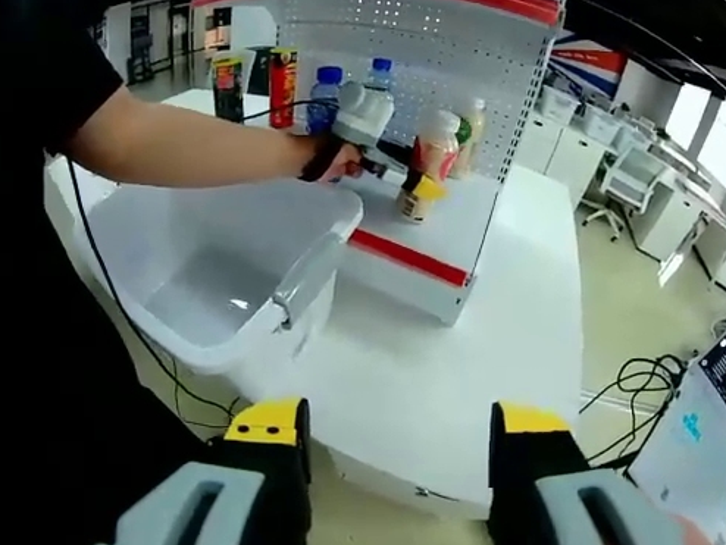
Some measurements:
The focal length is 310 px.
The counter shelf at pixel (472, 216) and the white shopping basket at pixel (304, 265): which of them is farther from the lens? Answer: the counter shelf
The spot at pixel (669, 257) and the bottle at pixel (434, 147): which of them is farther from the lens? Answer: the spot at pixel (669, 257)
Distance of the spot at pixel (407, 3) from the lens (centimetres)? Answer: 47.6 cm
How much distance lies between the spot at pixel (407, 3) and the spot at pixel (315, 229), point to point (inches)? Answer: 21.0 in
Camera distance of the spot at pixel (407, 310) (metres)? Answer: 0.572 m
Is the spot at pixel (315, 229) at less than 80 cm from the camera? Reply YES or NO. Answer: YES
